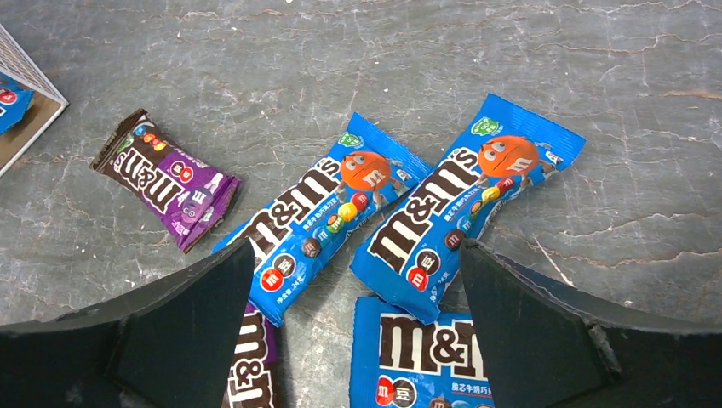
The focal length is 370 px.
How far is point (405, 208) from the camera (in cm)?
20.8
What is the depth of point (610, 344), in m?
0.060
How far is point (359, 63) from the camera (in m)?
0.275
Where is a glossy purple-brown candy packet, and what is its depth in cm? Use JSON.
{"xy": [186, 191], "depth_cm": 25.4}
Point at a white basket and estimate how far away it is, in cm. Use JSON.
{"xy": [19, 67], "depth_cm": 32.7}
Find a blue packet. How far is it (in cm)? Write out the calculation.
Location: (512, 148)
Edge pixels: (384, 299), (541, 116)
Apparent span = √((541 - 384)² + (299 - 116)²) = 241 px
Physical span ≈ 13.4 cm
Distance = focal length × physical span / apparent span = 370 × 13.4 / 241 = 20.6 cm
